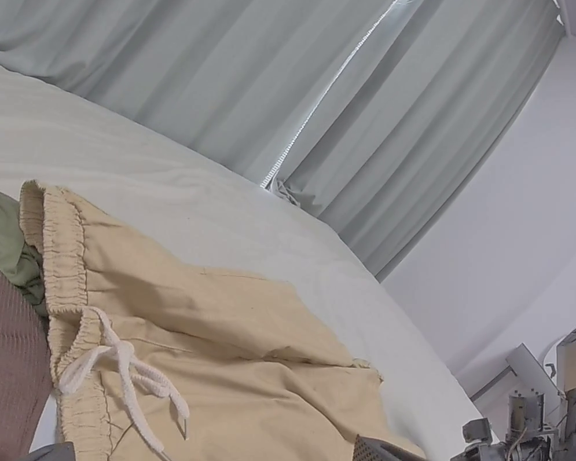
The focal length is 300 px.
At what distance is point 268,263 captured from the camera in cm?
61.5

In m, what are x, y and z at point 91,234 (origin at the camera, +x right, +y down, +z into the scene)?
(-0.136, -0.002, 0.183)

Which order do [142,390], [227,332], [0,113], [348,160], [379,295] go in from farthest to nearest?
[348,160] → [379,295] → [0,113] → [227,332] → [142,390]

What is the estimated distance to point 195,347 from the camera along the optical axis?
0.234 meters

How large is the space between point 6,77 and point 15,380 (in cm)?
96.1

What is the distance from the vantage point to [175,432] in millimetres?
172

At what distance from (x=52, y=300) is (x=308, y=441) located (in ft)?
0.853

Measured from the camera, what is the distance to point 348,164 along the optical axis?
1623 mm

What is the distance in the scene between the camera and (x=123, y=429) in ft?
0.449

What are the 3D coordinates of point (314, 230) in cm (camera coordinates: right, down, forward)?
(11.5, -0.3, 136.2)

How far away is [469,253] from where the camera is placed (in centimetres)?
207.3

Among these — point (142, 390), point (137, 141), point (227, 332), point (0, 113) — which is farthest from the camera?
point (137, 141)

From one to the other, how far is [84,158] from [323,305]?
1.803ft

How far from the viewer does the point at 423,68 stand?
145.2 centimetres

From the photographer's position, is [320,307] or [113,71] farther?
[113,71]

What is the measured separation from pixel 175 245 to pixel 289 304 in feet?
0.717

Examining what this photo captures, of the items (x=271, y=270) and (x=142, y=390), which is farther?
(x=271, y=270)

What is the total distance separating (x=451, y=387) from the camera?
2.893 ft

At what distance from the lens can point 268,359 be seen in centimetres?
28.7

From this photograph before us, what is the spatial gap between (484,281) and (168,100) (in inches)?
86.88

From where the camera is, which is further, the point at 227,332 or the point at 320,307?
the point at 320,307

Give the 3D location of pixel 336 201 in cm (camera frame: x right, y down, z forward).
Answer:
(27.8, -16.9, 177.9)

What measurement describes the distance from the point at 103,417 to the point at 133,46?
1.159 metres
